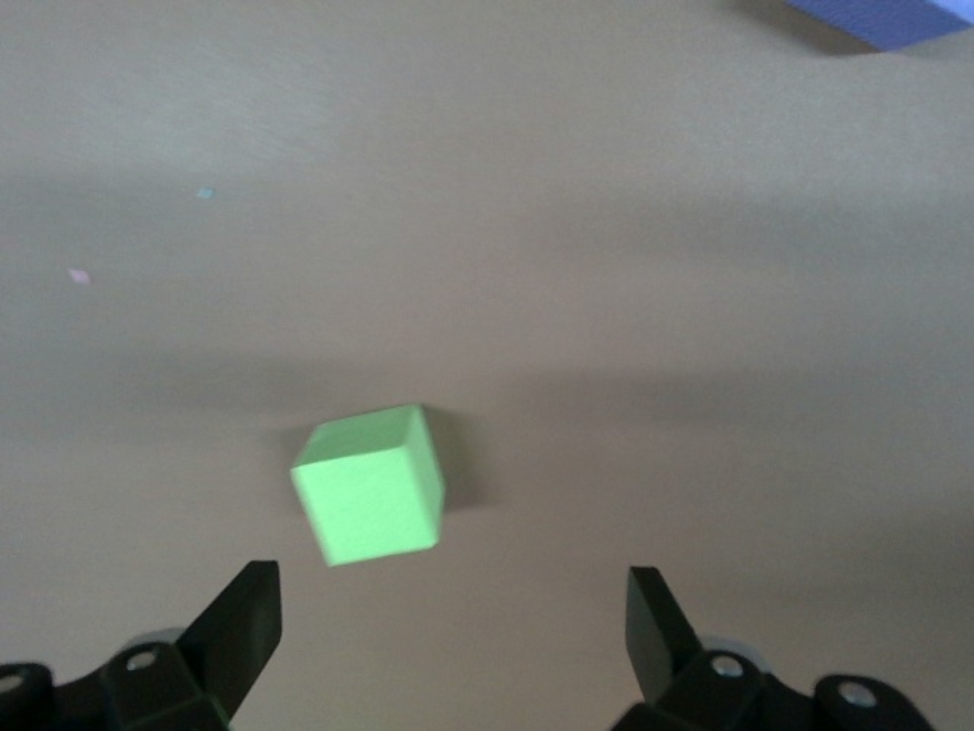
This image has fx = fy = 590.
<question>The purple block at pixel [888, 23]: lateral and vertical shift needed to align the TCP in cm?</question>
<answer>Needs 18.5cm right and 20.7cm up to point at the purple block at pixel [888, 23].</answer>
<question>Relative to my fingertips, how far to the side is the green block at pixel [367, 478] in cm?</question>
<answer>5.3cm left, more or less.</answer>
